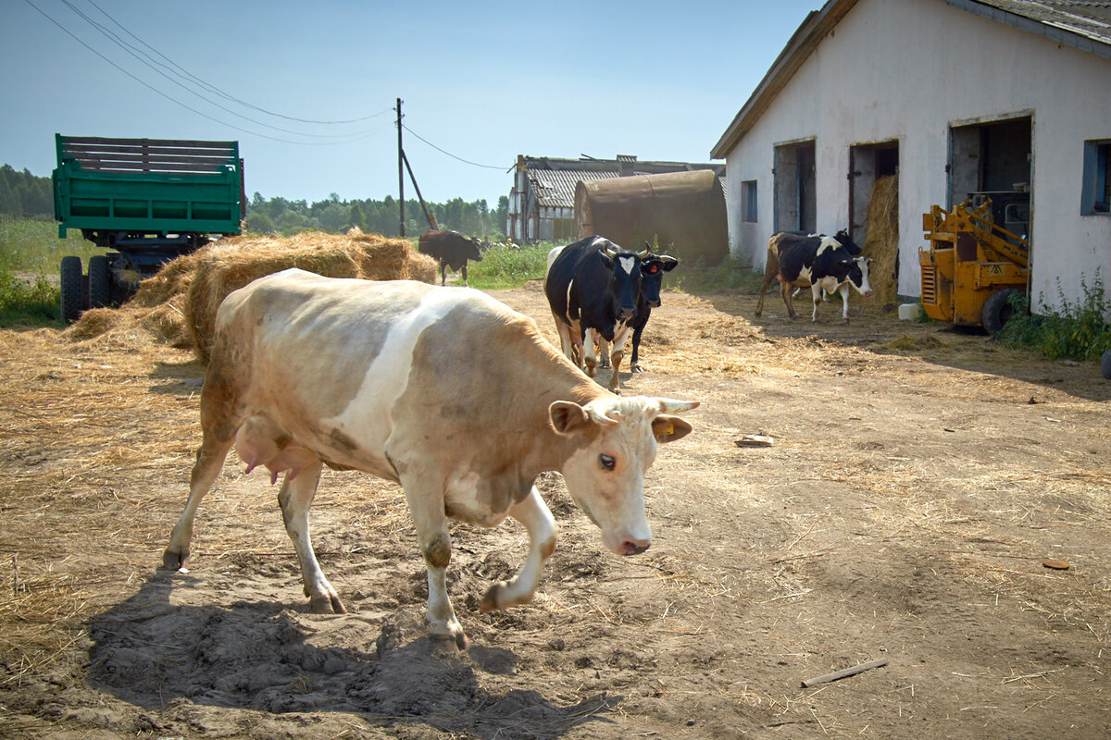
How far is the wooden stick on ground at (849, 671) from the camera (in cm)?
353.5
